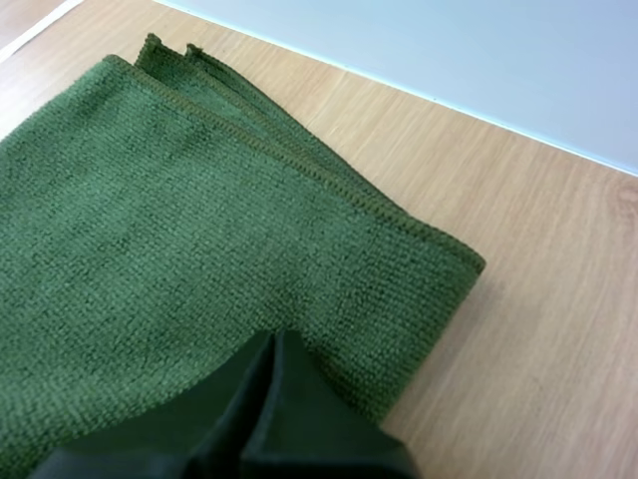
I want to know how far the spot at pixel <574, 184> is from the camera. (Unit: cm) About 14.1 cm
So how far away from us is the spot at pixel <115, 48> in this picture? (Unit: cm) About 22.1 cm
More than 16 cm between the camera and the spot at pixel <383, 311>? No
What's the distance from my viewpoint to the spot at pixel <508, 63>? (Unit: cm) About 17.1 cm
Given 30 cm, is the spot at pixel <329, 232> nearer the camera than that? Yes
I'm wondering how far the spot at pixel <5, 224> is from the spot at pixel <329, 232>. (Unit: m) About 0.127 m
